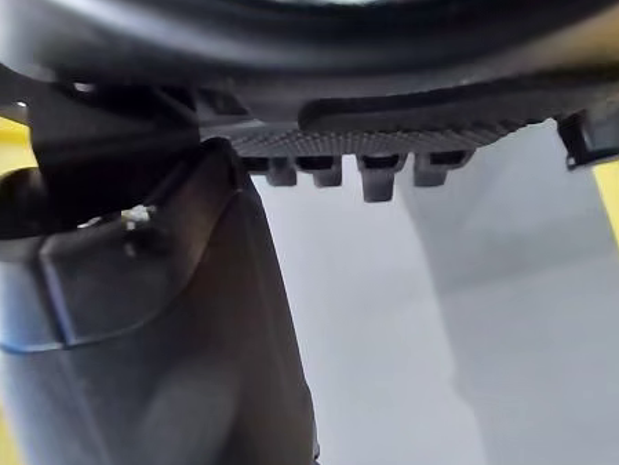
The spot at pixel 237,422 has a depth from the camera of 0.063 metres.
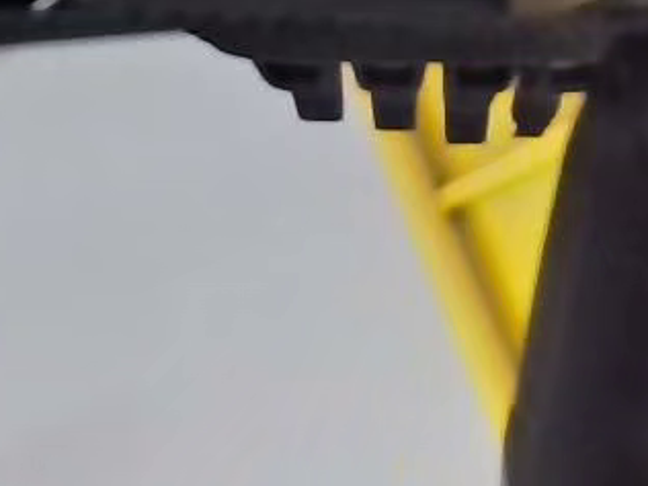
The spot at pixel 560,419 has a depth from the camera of 0.062 metres.
